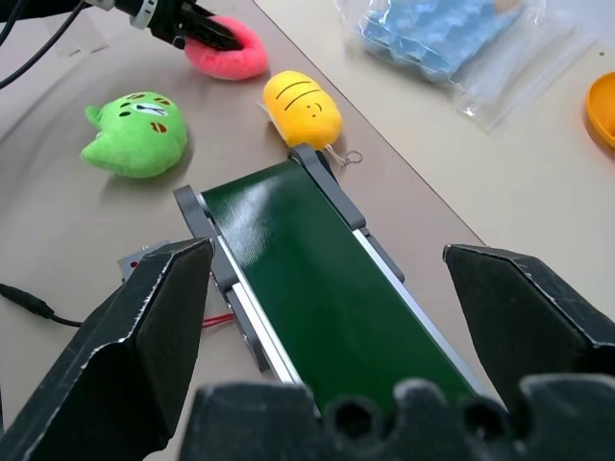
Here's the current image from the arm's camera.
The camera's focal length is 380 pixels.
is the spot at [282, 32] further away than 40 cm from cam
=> Yep
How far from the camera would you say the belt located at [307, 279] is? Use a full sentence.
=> In camera coordinates, the belt located at [307, 279] has a depth of 23.2 cm.
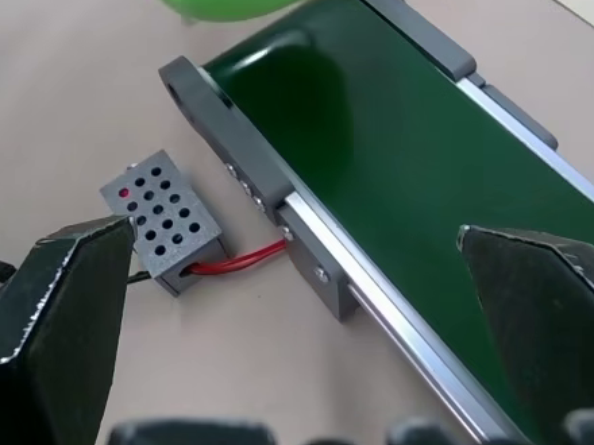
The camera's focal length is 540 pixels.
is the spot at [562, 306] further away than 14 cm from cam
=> Nope
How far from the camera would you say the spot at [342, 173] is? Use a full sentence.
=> In camera coordinates, the spot at [342, 173] has a depth of 20.7 cm.
